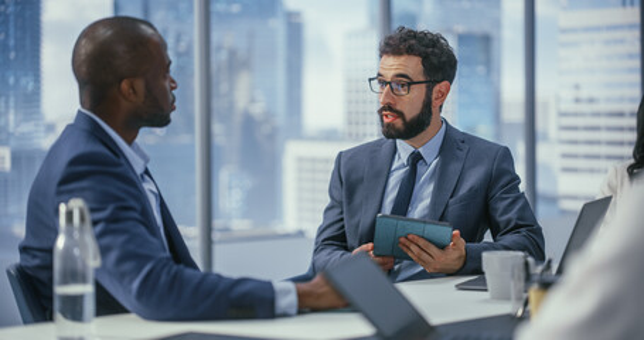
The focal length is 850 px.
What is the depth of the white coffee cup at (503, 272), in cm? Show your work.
Edge pixels: (504, 250), (504, 300)
Real size ≈ 13.0 cm
Size in the image = 300 − 250 = 50 px
Depth = focal length × real size / size in the image = 850 × 13.0 / 50 = 221.0 cm
